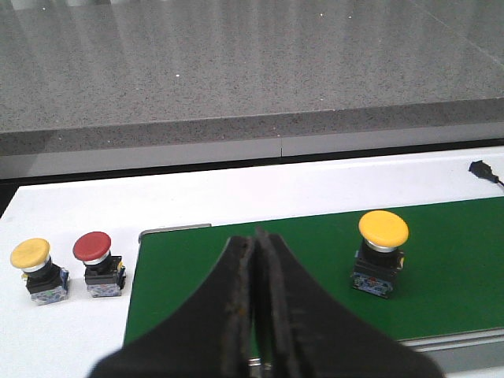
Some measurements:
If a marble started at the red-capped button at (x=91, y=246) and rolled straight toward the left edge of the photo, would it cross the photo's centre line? no
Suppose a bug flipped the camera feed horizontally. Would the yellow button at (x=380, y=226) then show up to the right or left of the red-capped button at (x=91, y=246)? left
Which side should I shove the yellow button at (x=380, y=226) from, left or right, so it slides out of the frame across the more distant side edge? right
